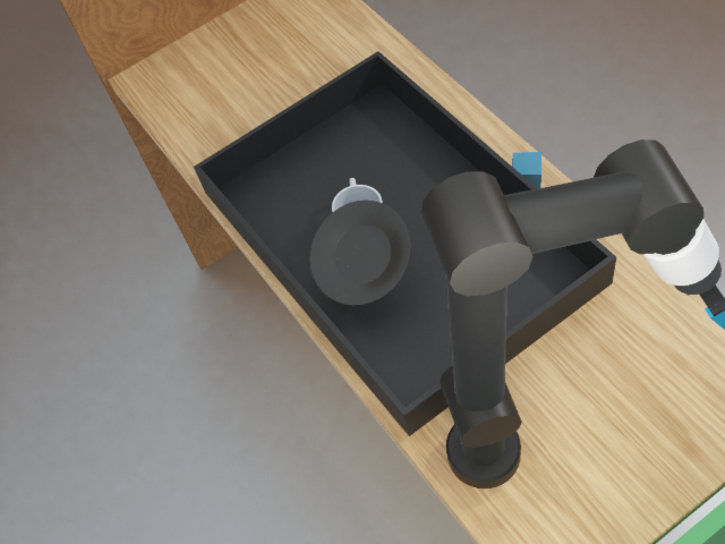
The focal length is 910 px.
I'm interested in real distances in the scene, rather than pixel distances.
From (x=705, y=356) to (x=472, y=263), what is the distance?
67.5cm

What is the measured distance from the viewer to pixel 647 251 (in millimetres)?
926

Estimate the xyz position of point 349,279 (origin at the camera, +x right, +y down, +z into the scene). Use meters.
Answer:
(-0.020, 0.012, 1.428)

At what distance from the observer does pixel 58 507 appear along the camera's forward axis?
6.886ft

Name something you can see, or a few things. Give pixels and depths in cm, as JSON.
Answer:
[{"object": "cube", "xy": [528, 166], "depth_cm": 150.7}, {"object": "plate", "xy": [359, 252], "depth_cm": 143.3}]

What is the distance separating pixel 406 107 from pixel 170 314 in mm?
972

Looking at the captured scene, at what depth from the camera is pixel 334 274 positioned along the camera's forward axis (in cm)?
143.7

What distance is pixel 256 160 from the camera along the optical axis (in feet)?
5.400

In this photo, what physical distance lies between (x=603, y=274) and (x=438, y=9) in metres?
1.667

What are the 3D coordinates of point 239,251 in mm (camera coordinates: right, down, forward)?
(-326, -56, 2424)

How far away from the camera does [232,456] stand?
2107mm

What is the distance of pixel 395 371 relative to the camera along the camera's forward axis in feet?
4.550

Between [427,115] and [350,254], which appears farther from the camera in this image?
[427,115]

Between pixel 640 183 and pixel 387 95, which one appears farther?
pixel 387 95

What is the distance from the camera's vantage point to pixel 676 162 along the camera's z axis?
7.818ft

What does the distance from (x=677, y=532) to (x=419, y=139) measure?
3.206 feet

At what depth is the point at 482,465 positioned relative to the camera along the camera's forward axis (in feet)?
4.113

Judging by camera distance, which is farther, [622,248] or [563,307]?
[622,248]
